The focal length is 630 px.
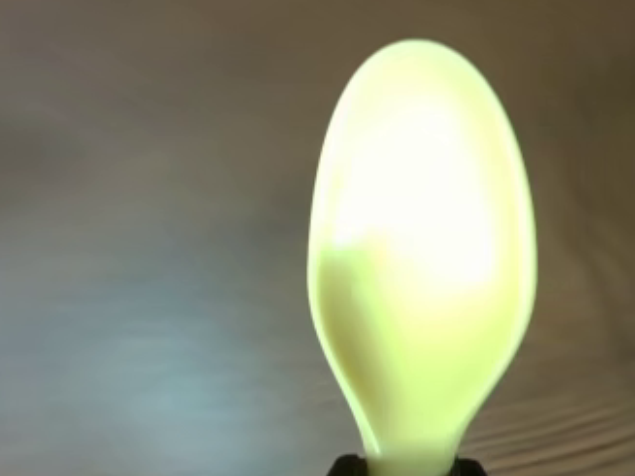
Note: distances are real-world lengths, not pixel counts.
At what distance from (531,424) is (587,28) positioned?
91mm

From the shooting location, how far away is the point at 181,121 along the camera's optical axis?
0.172 m

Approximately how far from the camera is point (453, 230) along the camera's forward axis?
91 mm

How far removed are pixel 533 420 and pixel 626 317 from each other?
3.2cm

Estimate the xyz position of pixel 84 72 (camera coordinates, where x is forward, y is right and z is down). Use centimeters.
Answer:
(18.2, -6.2, -4.5)

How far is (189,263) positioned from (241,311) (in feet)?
0.063

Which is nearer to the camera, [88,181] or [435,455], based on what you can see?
[435,455]

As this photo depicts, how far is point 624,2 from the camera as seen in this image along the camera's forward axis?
0.134 m

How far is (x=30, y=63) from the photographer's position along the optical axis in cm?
18.9

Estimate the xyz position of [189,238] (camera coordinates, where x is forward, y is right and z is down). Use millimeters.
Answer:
(170, -32, 0)

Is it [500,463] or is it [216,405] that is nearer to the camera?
[500,463]

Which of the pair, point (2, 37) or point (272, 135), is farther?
point (2, 37)

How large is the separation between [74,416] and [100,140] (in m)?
0.075

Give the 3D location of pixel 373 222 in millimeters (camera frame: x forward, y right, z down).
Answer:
(91, 9, -2)

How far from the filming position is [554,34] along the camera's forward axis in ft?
0.455

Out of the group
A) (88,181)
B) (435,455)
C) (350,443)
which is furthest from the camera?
(88,181)

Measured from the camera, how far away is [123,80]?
0.178m

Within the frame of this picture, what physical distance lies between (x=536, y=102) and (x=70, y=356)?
14.0 centimetres

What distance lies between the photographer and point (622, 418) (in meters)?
0.131

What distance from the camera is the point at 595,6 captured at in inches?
5.34

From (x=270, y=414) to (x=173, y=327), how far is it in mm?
35

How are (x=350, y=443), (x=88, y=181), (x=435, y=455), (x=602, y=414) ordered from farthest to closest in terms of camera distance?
(x=88, y=181) → (x=350, y=443) → (x=602, y=414) → (x=435, y=455)

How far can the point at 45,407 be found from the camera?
18.5 centimetres
